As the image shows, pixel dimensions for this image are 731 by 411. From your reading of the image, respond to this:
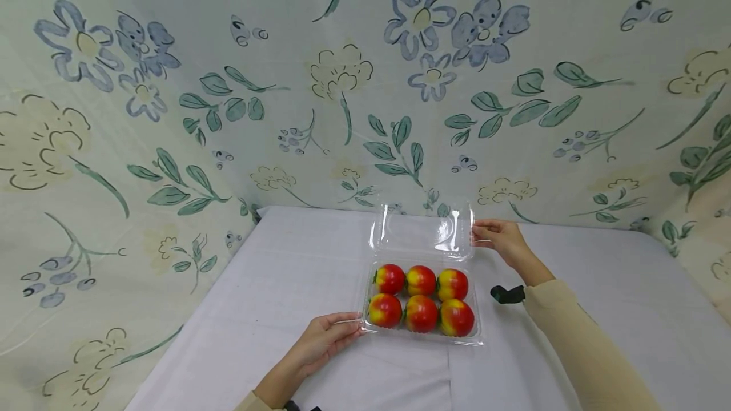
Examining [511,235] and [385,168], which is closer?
[511,235]

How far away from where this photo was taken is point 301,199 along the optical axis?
777mm

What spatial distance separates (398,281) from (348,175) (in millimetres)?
304

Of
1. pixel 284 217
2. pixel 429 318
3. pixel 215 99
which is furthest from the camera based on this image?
pixel 284 217

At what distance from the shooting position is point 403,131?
0.564m

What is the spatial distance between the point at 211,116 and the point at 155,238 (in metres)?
0.309

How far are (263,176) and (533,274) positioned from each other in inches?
25.90

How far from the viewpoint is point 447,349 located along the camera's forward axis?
483 mm

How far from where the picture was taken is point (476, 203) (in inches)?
26.56

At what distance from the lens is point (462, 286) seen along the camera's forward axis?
51.6 centimetres

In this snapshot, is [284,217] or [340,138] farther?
[284,217]

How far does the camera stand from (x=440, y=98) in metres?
0.486

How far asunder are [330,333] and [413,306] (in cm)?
15.3

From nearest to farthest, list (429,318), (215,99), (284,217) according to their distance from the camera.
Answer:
(429,318) < (215,99) < (284,217)

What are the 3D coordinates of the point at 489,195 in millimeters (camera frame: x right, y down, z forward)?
(312, -26, 650)

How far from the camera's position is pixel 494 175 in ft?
1.994

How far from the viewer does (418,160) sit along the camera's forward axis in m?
0.613

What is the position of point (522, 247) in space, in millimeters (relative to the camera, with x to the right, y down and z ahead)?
(295, 86, 487)

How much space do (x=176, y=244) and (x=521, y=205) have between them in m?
0.774

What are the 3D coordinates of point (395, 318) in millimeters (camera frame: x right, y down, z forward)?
(62, 227, 482)

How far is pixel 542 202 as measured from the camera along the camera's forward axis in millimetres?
640

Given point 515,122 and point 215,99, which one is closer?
point 515,122

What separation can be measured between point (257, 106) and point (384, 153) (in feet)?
0.966
